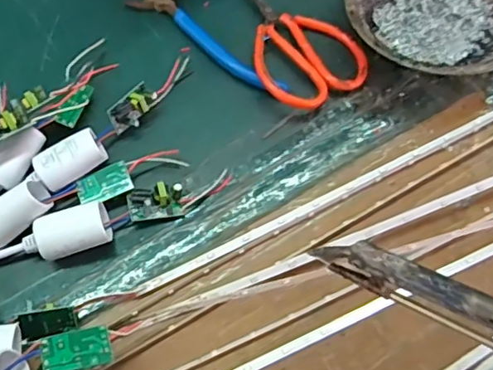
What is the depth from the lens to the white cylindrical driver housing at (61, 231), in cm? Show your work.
Opposite edges: (23, 246), (109, 218)
Actual span across the view ≈ 5.6 cm
Span in pixels = sqrt((109 - 23)^2 + (246 - 218)^2) = 90 px
Focal length ≈ 580 px
Depth = focal length * actual span / span in pixels = 580 * 5.6 / 90 = 36.1 cm
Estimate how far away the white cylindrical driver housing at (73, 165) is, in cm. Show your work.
Opposite edges: (34, 180), (97, 137)
Actual span across the view ≈ 4.9 cm
Span in pixels = sqrt((97 - 34)^2 + (180 - 137)^2) = 76 px
Depth = focal length * actual span / span in pixels = 580 * 4.9 / 76 = 37.4 cm
